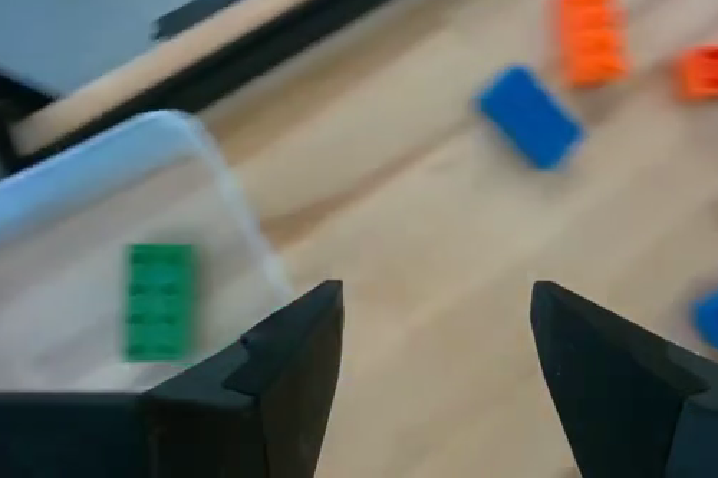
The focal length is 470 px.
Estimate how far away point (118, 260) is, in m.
0.27
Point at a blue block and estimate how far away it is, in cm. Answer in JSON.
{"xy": [530, 118], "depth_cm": 29.2}
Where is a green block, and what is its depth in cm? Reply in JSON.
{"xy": [160, 263], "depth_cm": 25.1}
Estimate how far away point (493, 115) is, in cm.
30.0
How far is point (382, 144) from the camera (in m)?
0.29
